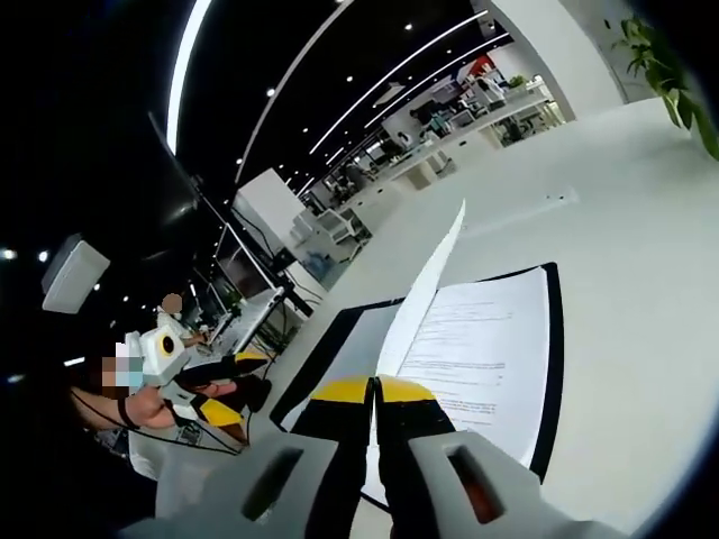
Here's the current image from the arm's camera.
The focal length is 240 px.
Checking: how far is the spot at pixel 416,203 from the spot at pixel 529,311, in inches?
30.9 inches
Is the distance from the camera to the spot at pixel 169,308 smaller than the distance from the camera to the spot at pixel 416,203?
Nope
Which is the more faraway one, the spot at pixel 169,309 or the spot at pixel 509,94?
The spot at pixel 509,94
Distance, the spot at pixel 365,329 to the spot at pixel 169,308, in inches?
92.3 inches
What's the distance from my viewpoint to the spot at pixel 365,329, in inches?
17.3 inches
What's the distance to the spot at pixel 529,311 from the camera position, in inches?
8.5 inches
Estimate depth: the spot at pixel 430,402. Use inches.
3.2 inches
